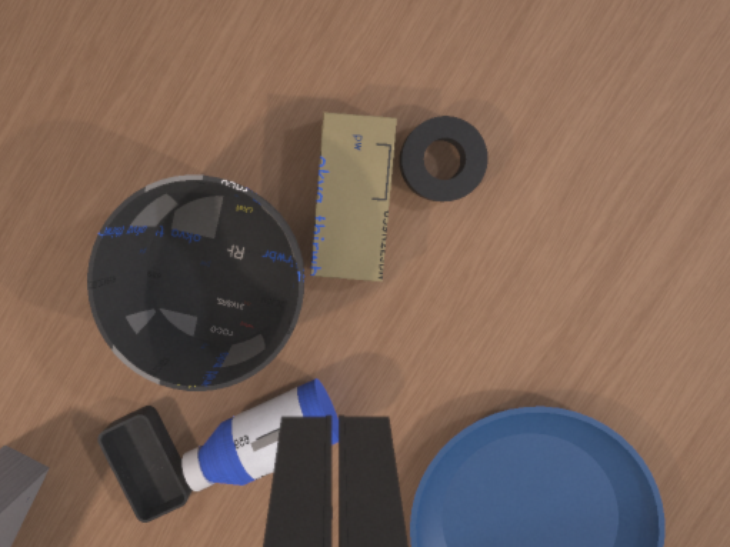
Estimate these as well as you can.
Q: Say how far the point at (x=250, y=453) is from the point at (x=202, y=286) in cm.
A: 13.2
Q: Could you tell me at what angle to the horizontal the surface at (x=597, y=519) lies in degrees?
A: 0
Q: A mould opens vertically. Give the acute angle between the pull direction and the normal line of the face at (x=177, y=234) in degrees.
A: 0
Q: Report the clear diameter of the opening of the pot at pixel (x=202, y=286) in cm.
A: 13.8
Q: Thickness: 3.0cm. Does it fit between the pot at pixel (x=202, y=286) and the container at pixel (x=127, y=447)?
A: Yes.
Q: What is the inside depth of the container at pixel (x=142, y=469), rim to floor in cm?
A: 1.6
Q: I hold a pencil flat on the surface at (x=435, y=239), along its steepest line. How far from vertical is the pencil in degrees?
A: 90
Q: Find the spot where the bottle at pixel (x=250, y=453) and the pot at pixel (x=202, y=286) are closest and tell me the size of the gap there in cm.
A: 4.0
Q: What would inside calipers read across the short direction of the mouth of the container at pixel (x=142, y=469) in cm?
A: 4.0
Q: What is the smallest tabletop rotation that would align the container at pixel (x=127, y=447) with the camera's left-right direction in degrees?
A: 64
